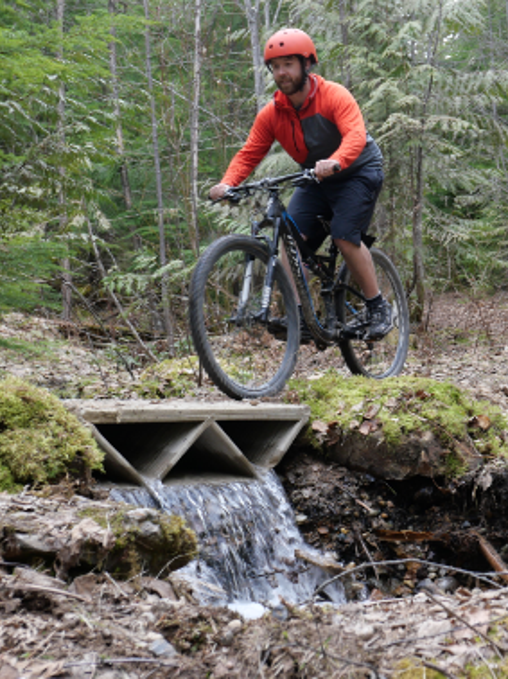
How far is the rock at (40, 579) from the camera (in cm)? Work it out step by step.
Endpoints: (13, 569), (64, 588)
Actual span ≈ 17.6 cm
Span in pixels = √((64 - 13)² + (588 - 569)²) = 54 px
Focal length ≈ 730 px
Distance from the camera = focal length · actual span / span in pixels = 730 · 17.6 / 54 = 237.9 cm
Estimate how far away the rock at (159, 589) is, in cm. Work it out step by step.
Endpoints: (139, 579), (178, 598)
Actual span ≈ 15.3 cm
Span in pixels = √((178 - 139)² + (598 - 579)²) = 43 px
Distance from the camera = focal length · actual span / span in pixels = 730 · 15.3 / 43 = 259.7 cm
